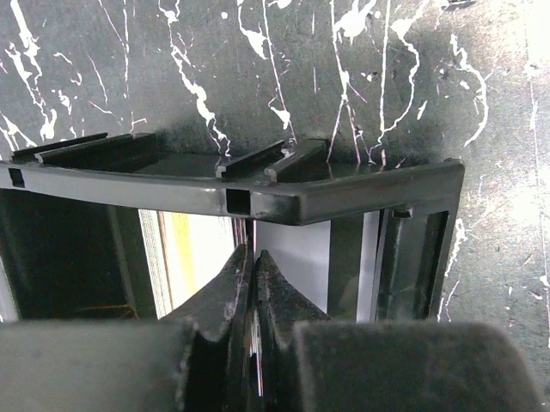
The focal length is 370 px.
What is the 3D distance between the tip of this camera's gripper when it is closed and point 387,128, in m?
0.074

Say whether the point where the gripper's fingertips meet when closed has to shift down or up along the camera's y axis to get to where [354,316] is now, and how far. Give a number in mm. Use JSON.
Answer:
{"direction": "down", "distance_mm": 31}

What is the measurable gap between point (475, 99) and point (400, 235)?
0.196ft

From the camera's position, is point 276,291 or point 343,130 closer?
point 276,291

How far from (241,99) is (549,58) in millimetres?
116

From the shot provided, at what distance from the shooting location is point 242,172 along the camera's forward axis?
0.117 m

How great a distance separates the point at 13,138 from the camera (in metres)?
0.238

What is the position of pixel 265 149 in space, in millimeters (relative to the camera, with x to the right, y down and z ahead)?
(-4, -21, 141)

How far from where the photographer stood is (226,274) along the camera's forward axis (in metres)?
0.108

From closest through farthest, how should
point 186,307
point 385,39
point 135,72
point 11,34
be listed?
point 186,307, point 385,39, point 135,72, point 11,34

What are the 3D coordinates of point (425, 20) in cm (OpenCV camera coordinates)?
(5.4, -6.7, 13.6)

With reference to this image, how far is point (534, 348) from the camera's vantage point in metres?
0.159

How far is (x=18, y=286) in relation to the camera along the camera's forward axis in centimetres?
16.1

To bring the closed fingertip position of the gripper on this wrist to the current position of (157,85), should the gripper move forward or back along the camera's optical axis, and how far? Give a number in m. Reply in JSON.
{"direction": "forward", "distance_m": 0.036}

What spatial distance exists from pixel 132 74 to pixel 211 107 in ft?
0.160

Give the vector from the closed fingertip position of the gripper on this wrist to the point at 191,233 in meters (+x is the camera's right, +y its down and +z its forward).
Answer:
(-0.030, -0.006, 0.021)

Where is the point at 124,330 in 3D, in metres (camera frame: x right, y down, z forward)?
(-0.013, 0.011, 0.032)

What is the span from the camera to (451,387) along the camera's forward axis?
1.19 inches

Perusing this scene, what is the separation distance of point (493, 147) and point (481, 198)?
20 mm

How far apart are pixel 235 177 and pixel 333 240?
0.217 feet

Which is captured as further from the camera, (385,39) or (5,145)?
(5,145)

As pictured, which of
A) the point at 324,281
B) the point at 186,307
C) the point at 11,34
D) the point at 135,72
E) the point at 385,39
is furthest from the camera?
the point at 11,34

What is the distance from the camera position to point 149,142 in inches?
7.38

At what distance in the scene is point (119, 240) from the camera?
7.84 inches

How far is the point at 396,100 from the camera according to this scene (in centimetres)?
14.8

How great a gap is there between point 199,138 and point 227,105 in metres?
0.023
